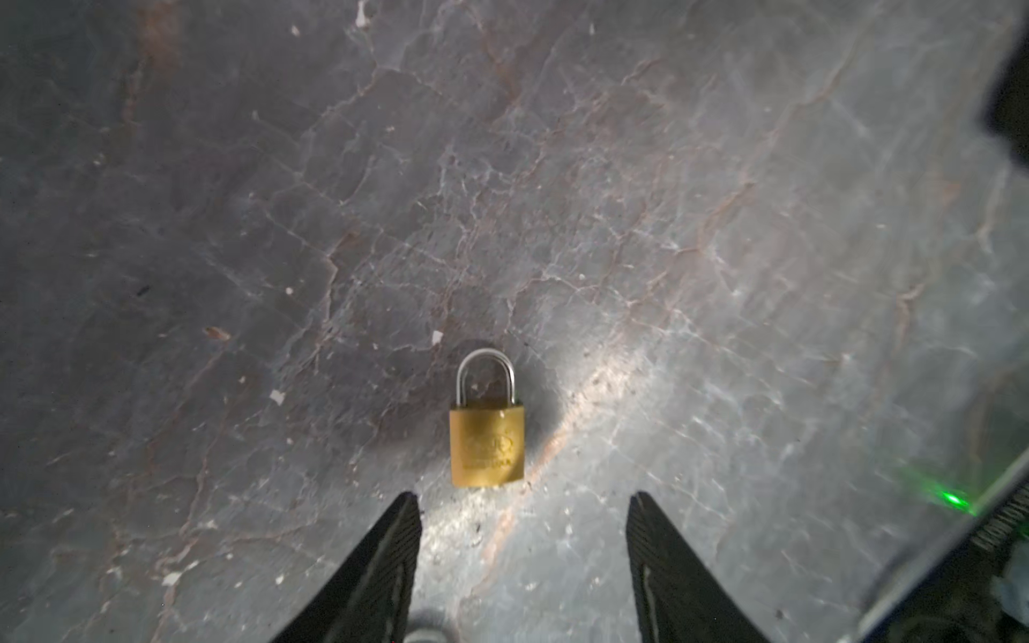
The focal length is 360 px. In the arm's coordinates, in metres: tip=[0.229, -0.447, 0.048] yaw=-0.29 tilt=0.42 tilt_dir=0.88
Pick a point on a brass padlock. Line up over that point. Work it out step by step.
Brass padlock: pixel (487, 423)
Where the gripper would land: (504, 469)
Error right in the picture ≈ -0.006 m
Error up in the picture ≈ 0.016 m
Picture right, in the arm's axes = (cos(yaw), sin(yaw)) = (cos(-0.29), sin(-0.29)) = (0.958, -0.286)
Picture up, in the arm's axes = (-sin(yaw), cos(yaw)) = (0.286, 0.958)
Move = error right × picture right + error up × picture up = -0.006 × (0.958, -0.286) + 0.016 × (0.286, 0.958) = (-0.001, 0.017) m
New position = tip + move = (0.229, -0.447) + (-0.001, 0.017) = (0.228, -0.430) m
Length of the move = √((-0.001)² + 0.017²) = 0.017 m
Lined up to begin with (within 0.02 m)? 0.017 < 0.02, so yes
